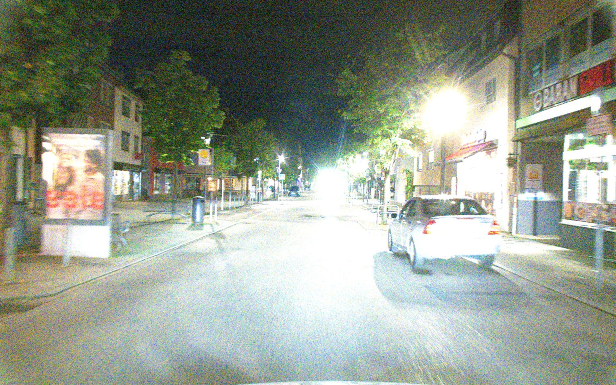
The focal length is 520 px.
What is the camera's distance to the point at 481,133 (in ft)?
76.0

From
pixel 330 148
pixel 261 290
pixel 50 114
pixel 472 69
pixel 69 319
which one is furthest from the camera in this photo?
pixel 330 148

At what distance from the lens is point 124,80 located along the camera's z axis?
4642cm

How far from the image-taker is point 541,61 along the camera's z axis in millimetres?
17850

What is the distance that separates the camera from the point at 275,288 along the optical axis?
8018mm

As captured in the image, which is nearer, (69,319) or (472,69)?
(69,319)

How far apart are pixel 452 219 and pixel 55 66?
839cm

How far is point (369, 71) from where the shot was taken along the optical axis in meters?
22.6

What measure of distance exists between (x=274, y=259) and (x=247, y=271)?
5.46ft

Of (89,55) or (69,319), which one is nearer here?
(69,319)

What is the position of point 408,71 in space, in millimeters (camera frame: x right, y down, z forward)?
(3871, -4553, 20975)

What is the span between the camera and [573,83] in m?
14.8

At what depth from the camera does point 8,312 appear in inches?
255

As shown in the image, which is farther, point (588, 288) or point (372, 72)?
point (372, 72)

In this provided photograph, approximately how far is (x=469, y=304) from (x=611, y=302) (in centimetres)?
202

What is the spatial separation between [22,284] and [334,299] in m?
4.66

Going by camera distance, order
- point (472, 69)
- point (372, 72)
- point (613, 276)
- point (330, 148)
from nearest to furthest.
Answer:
point (613, 276) < point (372, 72) < point (472, 69) < point (330, 148)

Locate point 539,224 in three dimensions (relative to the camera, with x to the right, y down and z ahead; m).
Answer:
(8.21, 1.22, 18.76)

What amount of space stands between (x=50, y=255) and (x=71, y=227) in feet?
5.62

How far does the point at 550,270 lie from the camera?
9.74m

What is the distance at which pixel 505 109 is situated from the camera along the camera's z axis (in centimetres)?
2011

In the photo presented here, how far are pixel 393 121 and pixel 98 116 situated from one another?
22.3m

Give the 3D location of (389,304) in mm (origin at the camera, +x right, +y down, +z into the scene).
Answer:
(1037, 1495, 7034)
